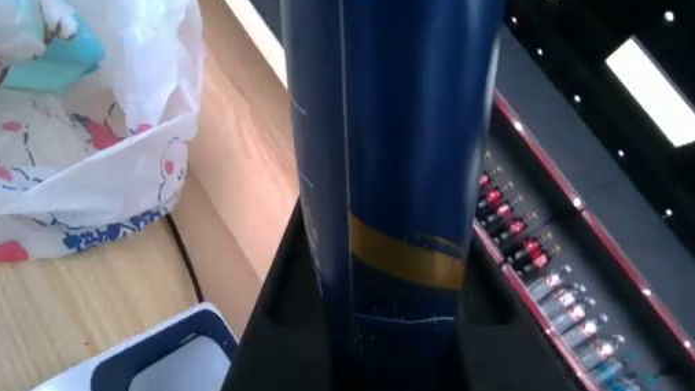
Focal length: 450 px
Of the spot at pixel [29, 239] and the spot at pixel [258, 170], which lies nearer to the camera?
The spot at pixel [29, 239], by the look of it.
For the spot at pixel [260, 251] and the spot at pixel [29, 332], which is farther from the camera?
I'd go with the spot at pixel [260, 251].
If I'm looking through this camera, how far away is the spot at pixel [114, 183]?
Depth: 30.5 centimeters.
